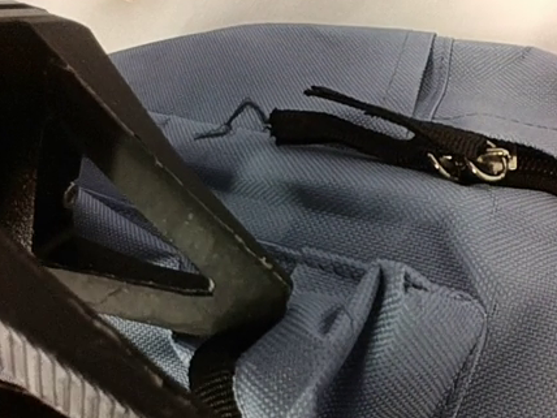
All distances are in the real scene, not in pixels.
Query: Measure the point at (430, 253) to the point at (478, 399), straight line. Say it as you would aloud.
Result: Thirty-two millimetres.
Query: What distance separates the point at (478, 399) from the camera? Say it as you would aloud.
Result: Seventy-eight millimetres.
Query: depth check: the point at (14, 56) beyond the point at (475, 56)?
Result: No.
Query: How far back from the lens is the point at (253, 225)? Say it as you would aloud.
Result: One hundred nine millimetres.
